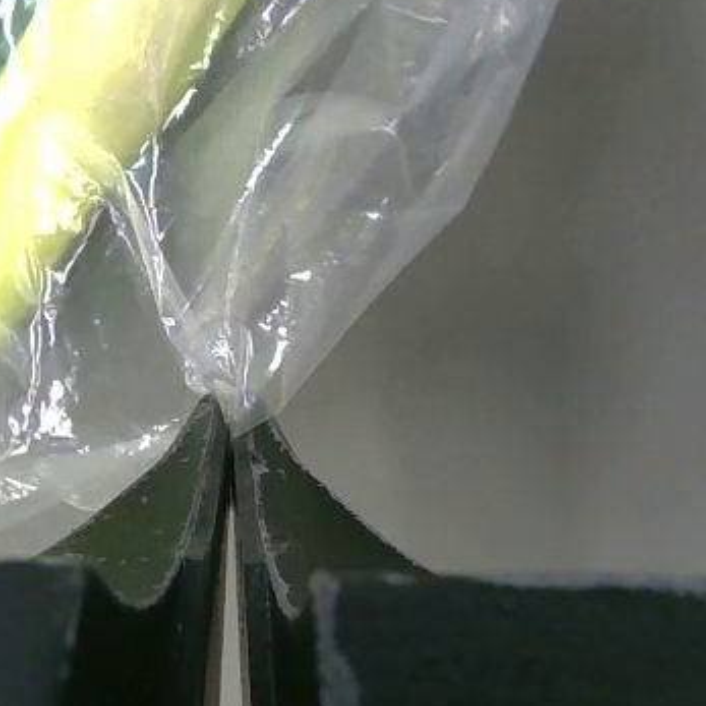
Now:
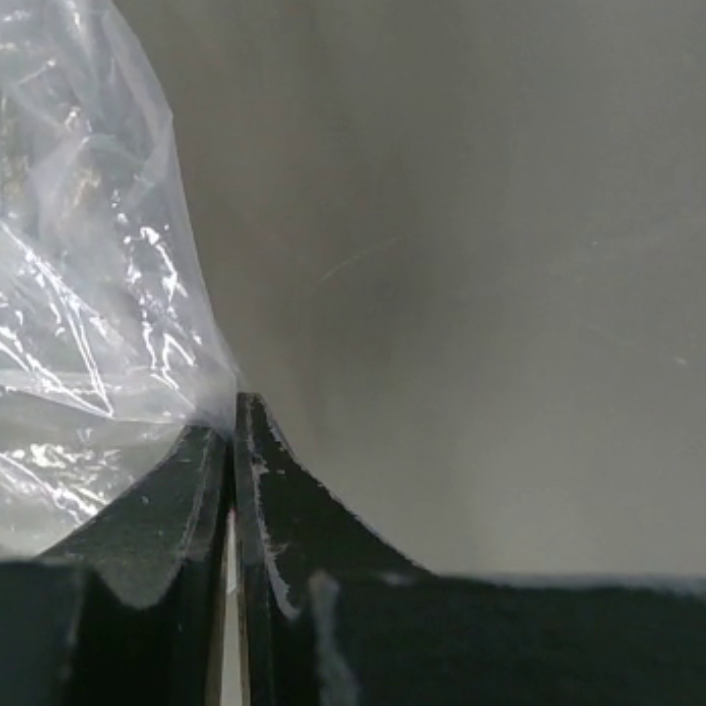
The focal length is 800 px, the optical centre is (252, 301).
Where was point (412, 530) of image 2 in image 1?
[684, 550]
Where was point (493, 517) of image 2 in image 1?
out of view
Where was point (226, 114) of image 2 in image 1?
[605, 36]
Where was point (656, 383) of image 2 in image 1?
out of view
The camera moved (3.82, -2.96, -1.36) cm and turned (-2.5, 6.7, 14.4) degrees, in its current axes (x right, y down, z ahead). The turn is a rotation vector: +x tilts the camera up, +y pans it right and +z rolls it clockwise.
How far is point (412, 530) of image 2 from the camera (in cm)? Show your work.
Match in image 1: (684, 550)
Lens distortion: small
Corrected for the turn = (684, 550) rotated by (2.5, -6.7, -14.4) degrees = (607, 404)
Disparity in x = 607 - 412 = 195 px
Pixels from centre = 607 - 252 = 355 px
Depth = (focal length * move right - pixels from centre * move ahead) / disparity = (800 * 3.82 - 355 * (-1.36)) / 195 = (3056 - (-482.8)) / 195 = 3538.8 / 195 = 18.1 cm
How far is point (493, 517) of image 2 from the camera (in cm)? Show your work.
Match in image 1: out of view, so can't triangulate
Depth ~ 17.0 cm
